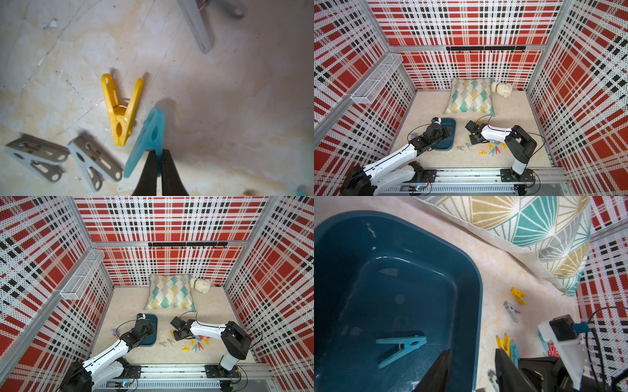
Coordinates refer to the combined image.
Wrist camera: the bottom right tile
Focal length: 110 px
Q1. How far does the lone pin seen at (402, 347) sit from the gripper fingertips?
Options: 4 centimetres | 7 centimetres | 11 centimetres
A1. 11 centimetres

